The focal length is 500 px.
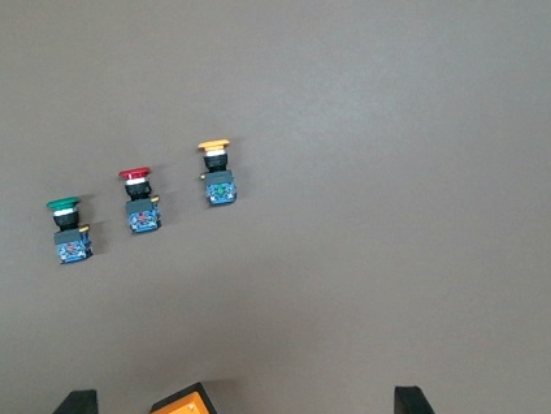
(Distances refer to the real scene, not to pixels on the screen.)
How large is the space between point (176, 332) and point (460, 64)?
50.0cm

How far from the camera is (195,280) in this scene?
0.646 meters

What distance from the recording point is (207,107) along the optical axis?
24.95 inches

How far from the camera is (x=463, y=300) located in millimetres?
655

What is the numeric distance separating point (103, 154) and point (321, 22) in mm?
319

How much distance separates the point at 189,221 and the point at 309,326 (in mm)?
206

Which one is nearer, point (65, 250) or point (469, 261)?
point (65, 250)

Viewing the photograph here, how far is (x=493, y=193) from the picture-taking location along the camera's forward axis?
64.8cm

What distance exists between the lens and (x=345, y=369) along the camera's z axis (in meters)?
0.657

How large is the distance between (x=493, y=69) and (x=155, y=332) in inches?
21.61

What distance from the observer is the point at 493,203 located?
649mm

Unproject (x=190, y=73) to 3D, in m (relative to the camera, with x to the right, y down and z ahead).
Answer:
(-0.106, -0.166, 0.631)

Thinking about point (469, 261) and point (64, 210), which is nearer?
point (64, 210)

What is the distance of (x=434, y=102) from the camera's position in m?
0.640

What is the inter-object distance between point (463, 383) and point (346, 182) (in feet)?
1.019

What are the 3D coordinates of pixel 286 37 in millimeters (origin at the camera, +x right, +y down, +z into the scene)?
(14, -212, 630)

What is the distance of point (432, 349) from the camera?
2.160 ft

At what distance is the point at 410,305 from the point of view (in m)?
0.655

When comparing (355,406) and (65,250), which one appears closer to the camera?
(65,250)

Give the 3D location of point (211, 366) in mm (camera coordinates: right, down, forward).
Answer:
(-84, 208, 653)

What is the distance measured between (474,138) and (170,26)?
1.344 ft
